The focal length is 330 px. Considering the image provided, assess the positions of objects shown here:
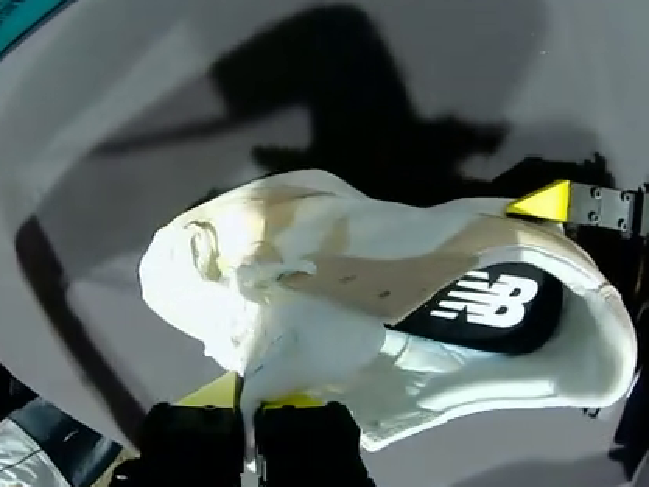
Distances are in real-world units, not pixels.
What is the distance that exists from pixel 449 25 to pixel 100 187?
0.31 metres

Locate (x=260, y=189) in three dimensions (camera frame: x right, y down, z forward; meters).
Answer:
(-0.038, -0.033, 0.194)

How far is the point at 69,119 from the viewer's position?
23.3cm

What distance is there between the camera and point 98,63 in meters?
0.21

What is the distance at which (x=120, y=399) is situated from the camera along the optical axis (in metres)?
0.33

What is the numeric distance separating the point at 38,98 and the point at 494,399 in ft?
1.54

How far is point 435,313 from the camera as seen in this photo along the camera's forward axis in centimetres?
16.8

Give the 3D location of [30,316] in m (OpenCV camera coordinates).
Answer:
(-0.439, 0.111, 0.342)

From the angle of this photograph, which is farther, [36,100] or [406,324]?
[36,100]

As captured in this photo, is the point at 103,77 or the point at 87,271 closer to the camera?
the point at 103,77

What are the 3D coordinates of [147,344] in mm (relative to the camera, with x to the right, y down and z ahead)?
(-175, 102, 284)

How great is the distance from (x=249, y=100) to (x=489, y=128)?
15.5 centimetres

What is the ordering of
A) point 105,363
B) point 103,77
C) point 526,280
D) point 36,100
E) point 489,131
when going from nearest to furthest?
point 526,280 → point 489,131 → point 103,77 → point 36,100 → point 105,363

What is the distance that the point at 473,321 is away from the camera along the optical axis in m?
0.16

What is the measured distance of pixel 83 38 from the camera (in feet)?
0.67

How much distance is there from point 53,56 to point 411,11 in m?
0.34

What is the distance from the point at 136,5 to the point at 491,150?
291mm

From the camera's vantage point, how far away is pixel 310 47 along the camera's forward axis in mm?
183

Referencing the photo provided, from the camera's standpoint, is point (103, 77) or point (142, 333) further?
point (142, 333)

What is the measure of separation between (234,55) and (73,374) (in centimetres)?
46.6

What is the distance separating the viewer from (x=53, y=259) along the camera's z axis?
0.29 m

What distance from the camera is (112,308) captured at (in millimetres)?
283

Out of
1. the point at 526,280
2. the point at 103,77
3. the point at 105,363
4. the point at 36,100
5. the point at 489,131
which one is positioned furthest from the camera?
the point at 105,363
